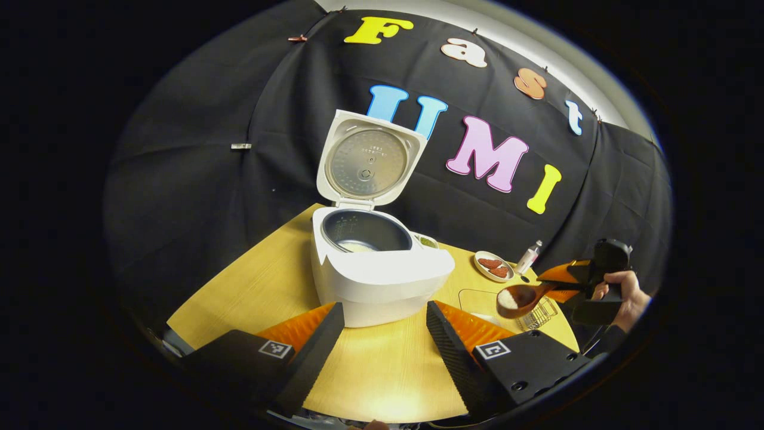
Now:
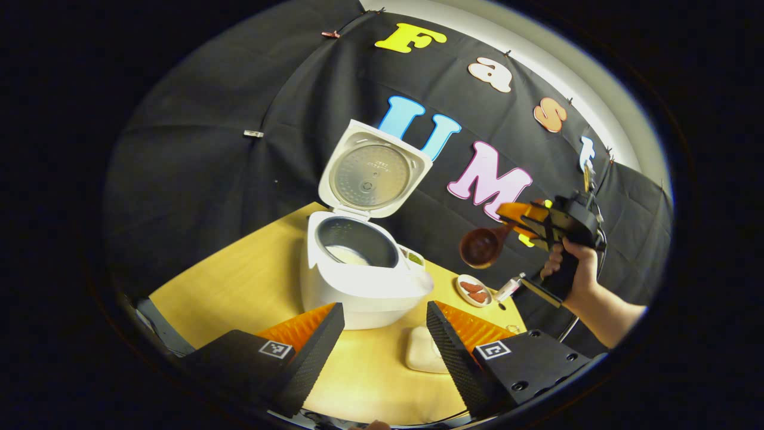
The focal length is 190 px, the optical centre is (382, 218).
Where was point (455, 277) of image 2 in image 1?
[471, 255]
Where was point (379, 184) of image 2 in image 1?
[378, 169]
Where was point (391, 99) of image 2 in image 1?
[373, 89]
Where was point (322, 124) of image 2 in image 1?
[307, 125]
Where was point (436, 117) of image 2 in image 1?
[420, 99]
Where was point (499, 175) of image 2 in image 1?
[495, 146]
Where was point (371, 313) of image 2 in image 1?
[393, 302]
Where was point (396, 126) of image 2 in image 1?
[383, 114]
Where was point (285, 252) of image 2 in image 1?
[295, 256]
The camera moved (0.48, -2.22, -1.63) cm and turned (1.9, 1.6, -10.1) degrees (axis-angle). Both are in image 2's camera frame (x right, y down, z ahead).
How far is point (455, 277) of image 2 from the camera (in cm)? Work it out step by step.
Match in image 1: (471, 255)
Lens distortion: too large to triangulate
Depth ≈ 78.1 cm
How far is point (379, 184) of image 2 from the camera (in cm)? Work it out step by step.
Match in image 1: (378, 169)
Lens distortion: too large to triangulate
Depth ≈ 47.9 cm
